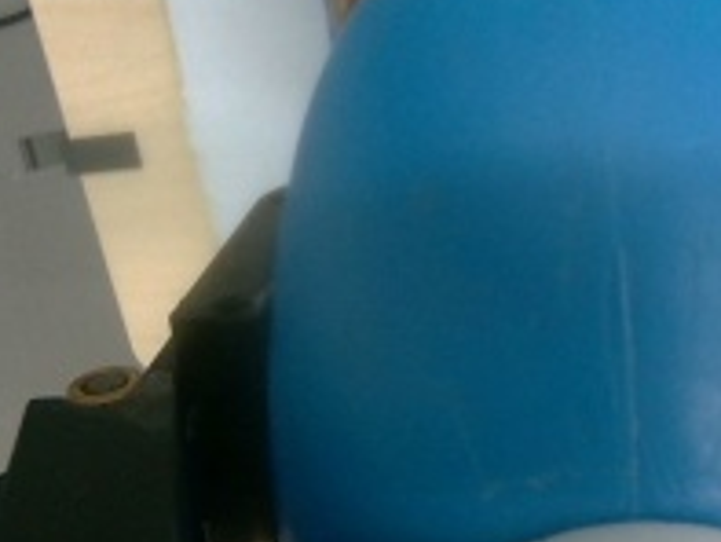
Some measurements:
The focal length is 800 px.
does the spot at pixel <9, 206> sit closer to the lens than the spot at pixel <653, 320> does
a. Yes
b. No

b

does the spot at pixel <155, 23> sit closer to the lens than the spot at pixel <20, 228> does
a. Yes
b. No

a

does the spot at pixel <667, 173> sit closer to the lens than the spot at pixel <12, 203> does
a. Yes
b. No

a

